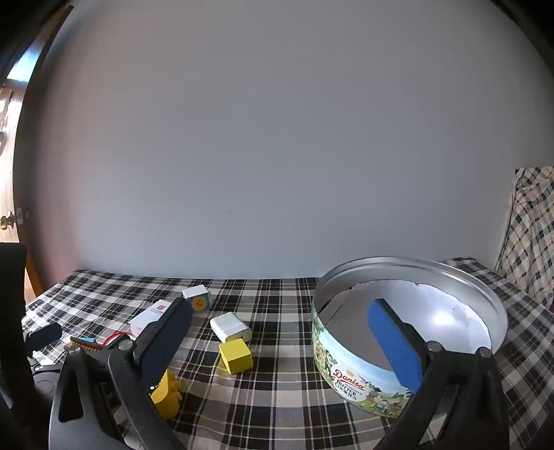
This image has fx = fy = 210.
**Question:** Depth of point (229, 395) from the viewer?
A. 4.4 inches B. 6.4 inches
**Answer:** B.

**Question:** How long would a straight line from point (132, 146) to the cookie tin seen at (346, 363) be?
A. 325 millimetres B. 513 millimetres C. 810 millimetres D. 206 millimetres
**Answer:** B.

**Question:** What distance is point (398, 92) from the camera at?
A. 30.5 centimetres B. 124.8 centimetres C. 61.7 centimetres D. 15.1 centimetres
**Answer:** A.

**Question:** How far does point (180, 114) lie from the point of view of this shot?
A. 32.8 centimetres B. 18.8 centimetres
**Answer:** A.

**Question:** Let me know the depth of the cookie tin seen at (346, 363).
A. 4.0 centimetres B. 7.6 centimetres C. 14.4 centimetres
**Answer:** C.

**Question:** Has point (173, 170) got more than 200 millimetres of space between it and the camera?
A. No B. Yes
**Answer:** B.

